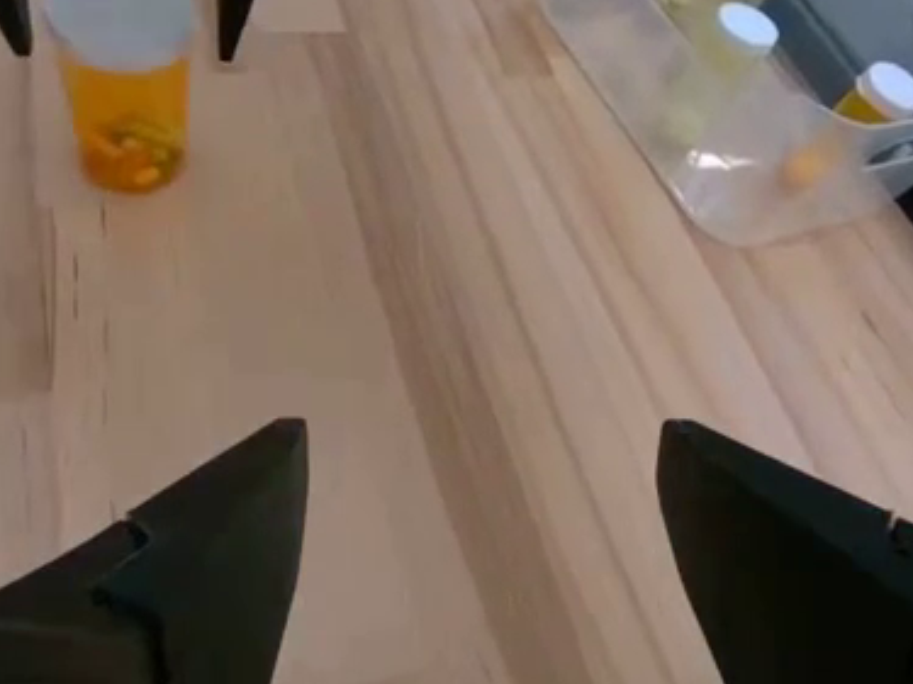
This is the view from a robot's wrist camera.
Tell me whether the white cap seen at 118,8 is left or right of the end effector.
Left
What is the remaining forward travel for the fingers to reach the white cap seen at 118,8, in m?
Approximately 0.16 metres
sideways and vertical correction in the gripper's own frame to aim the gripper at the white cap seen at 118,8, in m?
Left 0.10 metres and up 0.06 metres
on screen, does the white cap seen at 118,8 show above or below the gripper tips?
Above
